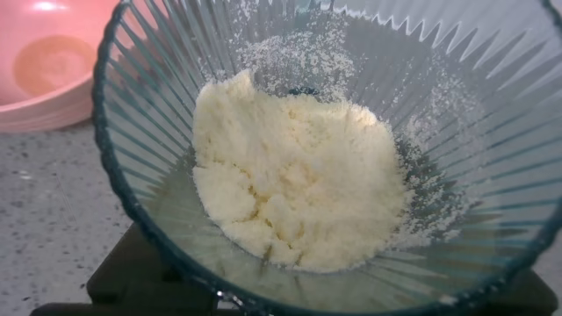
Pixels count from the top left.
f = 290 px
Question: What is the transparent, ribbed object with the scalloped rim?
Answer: It is a glass bowl.

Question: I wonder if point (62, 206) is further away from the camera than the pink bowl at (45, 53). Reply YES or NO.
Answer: NO

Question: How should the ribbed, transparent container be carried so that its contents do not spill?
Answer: Keep it upright and steady.

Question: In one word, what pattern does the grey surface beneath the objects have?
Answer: Speckled

